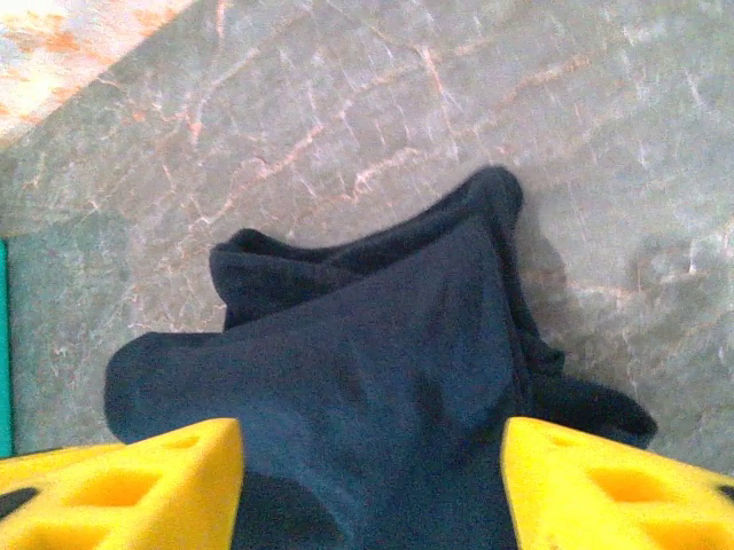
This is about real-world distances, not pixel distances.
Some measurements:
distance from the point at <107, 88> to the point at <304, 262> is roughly 0.266m
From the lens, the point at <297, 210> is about 0.242m away.
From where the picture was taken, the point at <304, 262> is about 0.212m away.
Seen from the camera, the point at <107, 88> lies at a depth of 0.351m.
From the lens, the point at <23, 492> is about 0.064m away.
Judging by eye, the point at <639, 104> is 0.156m from the camera.
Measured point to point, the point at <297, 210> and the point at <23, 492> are 0.190m apart.
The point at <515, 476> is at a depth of 0.087m.
